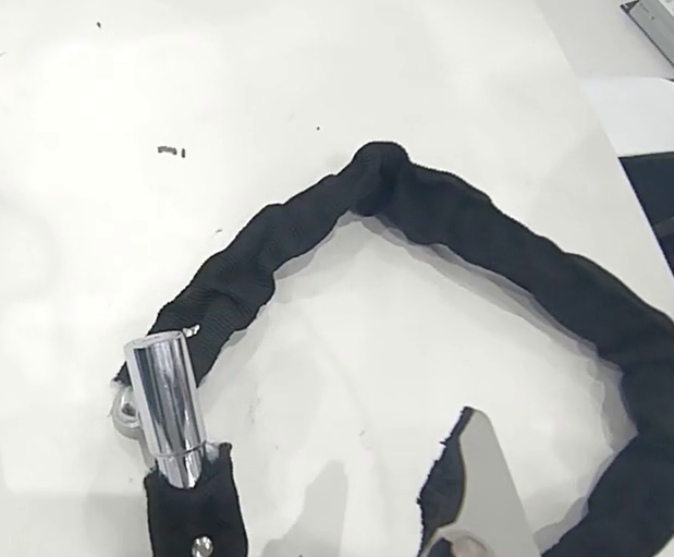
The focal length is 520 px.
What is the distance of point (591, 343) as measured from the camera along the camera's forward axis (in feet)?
0.79

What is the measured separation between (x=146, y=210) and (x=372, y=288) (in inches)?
3.78

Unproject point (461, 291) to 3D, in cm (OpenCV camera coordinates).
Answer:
(4.9, 0.6, 23.4)

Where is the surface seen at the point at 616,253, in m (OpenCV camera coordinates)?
(0.119, -0.009, 0.268)

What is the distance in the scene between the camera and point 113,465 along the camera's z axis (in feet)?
0.52

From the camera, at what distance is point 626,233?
10.81 inches

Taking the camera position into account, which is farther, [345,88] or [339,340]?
[345,88]

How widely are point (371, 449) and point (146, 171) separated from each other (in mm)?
142

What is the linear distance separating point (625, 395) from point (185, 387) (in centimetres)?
17.7

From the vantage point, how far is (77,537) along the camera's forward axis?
0.14m

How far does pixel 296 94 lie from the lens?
10.09 inches

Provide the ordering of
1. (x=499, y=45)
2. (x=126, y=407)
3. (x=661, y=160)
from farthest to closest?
1. (x=661, y=160)
2. (x=499, y=45)
3. (x=126, y=407)

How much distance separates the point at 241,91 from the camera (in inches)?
9.78

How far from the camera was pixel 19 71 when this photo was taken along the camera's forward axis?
0.22 m

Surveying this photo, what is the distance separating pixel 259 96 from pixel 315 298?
100mm

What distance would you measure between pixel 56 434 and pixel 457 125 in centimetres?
22.2

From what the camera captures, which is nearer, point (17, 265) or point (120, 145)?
point (17, 265)

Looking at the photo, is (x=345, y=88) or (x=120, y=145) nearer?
(x=120, y=145)

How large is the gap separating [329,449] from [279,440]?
0.02 metres

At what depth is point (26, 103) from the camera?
0.21 m

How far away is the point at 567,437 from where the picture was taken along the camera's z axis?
21.9 cm

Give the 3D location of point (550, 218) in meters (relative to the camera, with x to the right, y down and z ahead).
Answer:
(0.090, -0.024, 0.265)

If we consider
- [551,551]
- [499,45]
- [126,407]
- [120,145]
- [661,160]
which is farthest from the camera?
[661,160]
